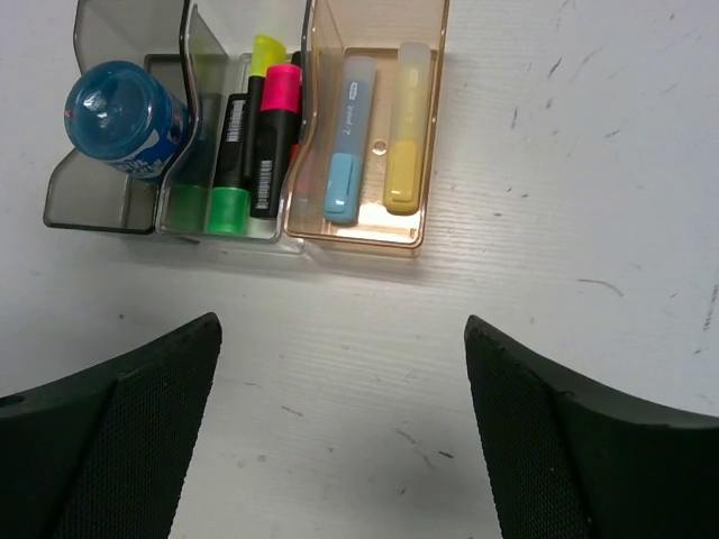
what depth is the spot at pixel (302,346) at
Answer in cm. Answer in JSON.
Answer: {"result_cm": 31.0}
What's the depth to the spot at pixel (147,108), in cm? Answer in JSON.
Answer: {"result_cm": 26.6}
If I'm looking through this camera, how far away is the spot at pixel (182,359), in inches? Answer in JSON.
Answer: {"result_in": 4.6}
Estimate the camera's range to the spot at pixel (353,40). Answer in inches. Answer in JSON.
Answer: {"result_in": 12.8}
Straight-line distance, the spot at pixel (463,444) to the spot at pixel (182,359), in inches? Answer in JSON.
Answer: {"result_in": 8.8}
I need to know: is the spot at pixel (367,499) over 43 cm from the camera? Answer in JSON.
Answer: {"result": false}
